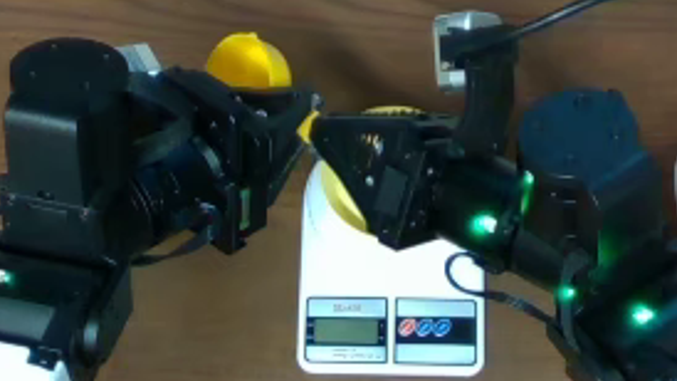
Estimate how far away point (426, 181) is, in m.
0.629
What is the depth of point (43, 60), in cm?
55.1
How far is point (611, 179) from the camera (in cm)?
52.5
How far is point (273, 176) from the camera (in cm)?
67.1
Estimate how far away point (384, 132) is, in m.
0.656
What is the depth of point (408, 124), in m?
0.642
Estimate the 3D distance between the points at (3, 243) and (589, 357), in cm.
30.2
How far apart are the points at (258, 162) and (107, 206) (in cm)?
9.9
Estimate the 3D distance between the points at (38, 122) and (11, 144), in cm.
2.0
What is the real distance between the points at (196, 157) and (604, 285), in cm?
23.2
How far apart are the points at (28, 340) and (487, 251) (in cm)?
25.8
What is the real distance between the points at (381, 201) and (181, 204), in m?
0.116
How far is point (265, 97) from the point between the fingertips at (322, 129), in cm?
4.2
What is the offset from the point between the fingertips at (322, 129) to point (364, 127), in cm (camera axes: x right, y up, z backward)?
2.5, -0.4, 3.7
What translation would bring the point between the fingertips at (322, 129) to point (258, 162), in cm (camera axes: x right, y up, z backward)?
-3.7, -2.7, 5.8
